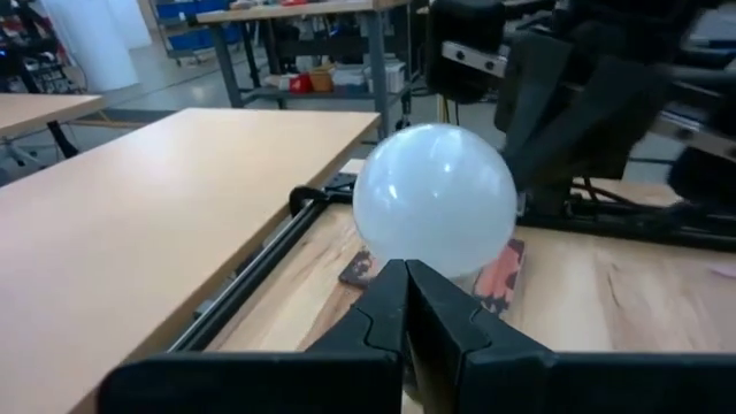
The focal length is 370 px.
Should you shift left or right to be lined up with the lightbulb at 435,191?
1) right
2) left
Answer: 1
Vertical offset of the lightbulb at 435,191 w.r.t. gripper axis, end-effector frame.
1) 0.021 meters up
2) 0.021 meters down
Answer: 1
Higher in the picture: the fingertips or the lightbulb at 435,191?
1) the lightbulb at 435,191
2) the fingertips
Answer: 1
